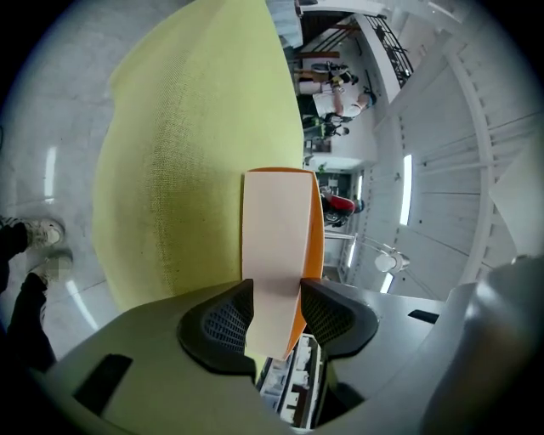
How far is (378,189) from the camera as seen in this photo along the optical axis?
3316 millimetres

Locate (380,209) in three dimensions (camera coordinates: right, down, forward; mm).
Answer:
(3075, -204, 3189)

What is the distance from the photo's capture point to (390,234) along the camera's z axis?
8.333 feet

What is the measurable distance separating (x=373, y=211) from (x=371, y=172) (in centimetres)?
143.3

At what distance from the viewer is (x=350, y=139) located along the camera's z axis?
3.287m

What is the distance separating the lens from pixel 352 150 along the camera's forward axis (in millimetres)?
3363

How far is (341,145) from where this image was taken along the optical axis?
11.178ft

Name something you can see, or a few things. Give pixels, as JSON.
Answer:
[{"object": "folder", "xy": [276, 228]}]

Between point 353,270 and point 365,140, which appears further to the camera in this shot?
point 353,270

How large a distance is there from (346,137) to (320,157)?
104.0cm

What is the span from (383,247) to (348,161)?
2.838 m

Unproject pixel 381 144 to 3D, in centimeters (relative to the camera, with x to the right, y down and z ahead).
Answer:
(310.2, -213.8, 286.9)

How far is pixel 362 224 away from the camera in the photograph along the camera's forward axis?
4.423 metres

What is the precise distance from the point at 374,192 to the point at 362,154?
1.303 m

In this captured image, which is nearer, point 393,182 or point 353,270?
point 393,182

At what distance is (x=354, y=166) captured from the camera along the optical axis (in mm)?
4062

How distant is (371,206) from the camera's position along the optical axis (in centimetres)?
384.7
